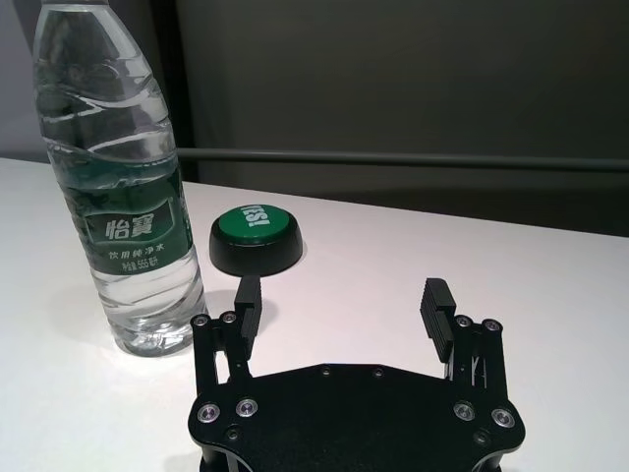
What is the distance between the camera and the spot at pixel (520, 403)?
220 mm
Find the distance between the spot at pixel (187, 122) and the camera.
903 mm
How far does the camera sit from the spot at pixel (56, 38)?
162 mm
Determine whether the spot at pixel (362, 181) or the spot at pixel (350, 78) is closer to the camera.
The spot at pixel (350, 78)
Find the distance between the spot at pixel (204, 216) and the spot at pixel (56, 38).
263 mm
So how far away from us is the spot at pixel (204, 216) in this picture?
418 mm
